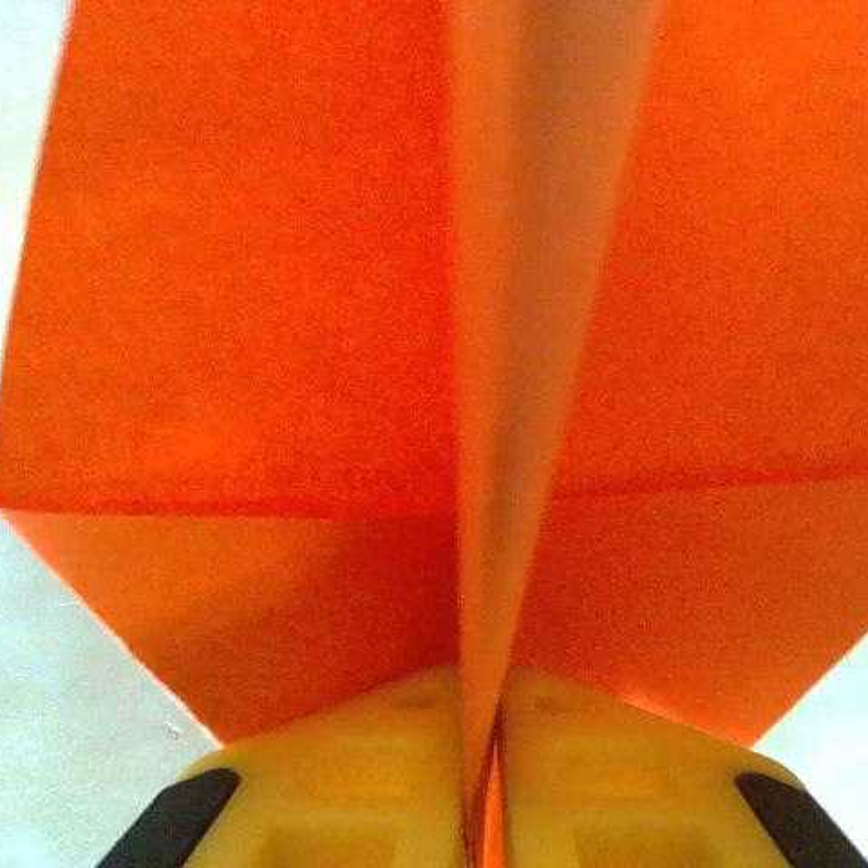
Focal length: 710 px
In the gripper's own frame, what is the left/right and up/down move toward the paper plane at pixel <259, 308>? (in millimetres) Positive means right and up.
[-26, 50]
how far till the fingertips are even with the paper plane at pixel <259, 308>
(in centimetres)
0.9
